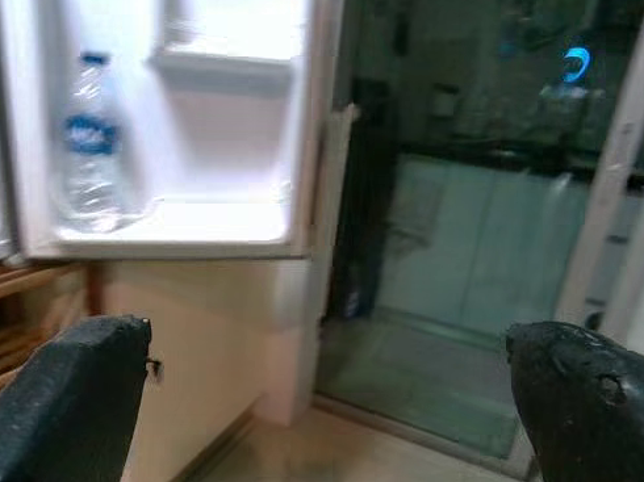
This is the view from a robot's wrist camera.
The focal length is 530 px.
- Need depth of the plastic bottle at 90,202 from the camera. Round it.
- 63 cm or so.
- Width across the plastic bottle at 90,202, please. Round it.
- Probably around 6 cm.
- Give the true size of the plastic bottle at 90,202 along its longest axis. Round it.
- Best guess, 21 cm.
